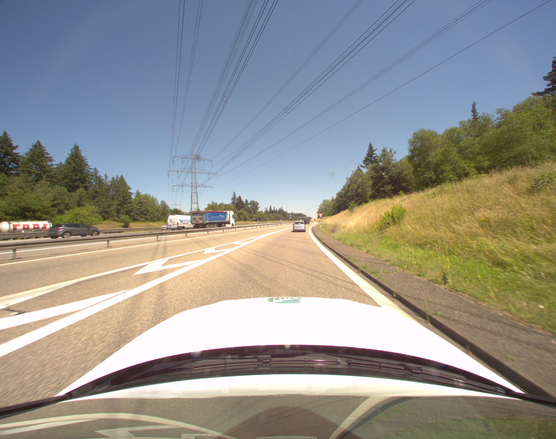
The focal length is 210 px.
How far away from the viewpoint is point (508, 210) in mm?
6544

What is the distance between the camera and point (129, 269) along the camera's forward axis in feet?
21.4

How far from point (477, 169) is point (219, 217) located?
43.7m

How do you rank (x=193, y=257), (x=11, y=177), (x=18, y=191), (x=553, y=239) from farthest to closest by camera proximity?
(x=11, y=177), (x=18, y=191), (x=193, y=257), (x=553, y=239)

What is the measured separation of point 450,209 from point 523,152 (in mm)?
22772

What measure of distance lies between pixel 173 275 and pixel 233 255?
3.54 m

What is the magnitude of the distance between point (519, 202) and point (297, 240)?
11.2 meters

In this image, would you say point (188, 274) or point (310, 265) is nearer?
point (188, 274)

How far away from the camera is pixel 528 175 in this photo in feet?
26.6

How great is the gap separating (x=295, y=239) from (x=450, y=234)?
10.5 metres

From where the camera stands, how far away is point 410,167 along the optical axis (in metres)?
35.8

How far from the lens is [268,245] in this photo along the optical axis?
509 inches

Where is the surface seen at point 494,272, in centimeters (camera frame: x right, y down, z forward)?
(458, 115, 449)

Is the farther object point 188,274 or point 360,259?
point 360,259

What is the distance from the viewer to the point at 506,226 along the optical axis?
6.27 meters

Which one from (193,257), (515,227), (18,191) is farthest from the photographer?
(18,191)

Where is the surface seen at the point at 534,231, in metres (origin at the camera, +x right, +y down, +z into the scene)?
(6.42, 0.33, 5.29)

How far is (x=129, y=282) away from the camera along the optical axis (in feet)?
16.6

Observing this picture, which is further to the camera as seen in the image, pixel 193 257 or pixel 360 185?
pixel 360 185

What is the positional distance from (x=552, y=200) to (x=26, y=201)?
266 feet

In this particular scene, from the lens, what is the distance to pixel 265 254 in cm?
932

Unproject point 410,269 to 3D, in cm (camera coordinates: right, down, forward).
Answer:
(344, 134, 555)

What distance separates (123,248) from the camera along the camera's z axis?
12094 millimetres
